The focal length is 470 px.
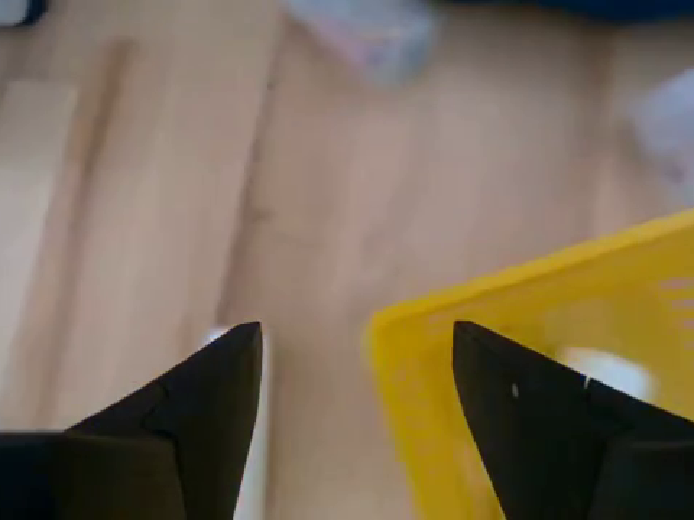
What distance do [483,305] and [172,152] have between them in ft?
0.48

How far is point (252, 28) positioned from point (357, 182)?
0.09 metres

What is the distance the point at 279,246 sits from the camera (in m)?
0.19

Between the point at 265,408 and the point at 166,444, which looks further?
the point at 265,408

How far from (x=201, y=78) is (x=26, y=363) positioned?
5.89 inches

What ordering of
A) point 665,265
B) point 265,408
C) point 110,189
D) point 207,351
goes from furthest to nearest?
point 110,189
point 265,408
point 665,265
point 207,351

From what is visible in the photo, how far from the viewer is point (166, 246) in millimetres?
198

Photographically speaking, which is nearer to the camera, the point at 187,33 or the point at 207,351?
the point at 207,351

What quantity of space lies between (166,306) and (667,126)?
0.21 metres

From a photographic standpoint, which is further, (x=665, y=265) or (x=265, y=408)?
(x=265, y=408)

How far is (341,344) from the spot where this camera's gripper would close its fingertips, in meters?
0.07

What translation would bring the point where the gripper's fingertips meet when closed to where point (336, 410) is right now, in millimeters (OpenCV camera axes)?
(-8, 38, 70)

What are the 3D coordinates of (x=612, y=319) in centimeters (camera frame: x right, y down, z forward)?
(9.3, 2.1, 17.1)

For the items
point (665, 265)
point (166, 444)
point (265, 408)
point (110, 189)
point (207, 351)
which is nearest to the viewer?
point (166, 444)

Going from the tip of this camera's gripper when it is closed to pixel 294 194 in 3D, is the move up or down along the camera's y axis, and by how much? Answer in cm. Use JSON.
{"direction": "up", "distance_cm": 4.8}

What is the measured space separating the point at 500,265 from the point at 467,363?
0.09 meters

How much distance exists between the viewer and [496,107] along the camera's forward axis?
0.624 feet

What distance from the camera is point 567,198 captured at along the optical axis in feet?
0.60

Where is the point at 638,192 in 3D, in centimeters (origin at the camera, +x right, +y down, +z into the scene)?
(10.7, -2.5, 17.9)

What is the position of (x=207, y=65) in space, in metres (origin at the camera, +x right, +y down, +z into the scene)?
(-0.064, -0.088, 0.209)

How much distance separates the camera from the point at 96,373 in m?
0.19

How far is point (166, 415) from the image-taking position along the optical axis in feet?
0.20

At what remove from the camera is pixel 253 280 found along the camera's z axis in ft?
0.63

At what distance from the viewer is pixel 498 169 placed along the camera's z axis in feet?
0.61

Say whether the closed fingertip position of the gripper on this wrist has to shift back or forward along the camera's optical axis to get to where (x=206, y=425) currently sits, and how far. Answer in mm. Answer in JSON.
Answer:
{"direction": "back", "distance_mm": 43}

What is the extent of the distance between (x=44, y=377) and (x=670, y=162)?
26.7cm

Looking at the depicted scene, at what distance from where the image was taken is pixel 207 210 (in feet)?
0.65
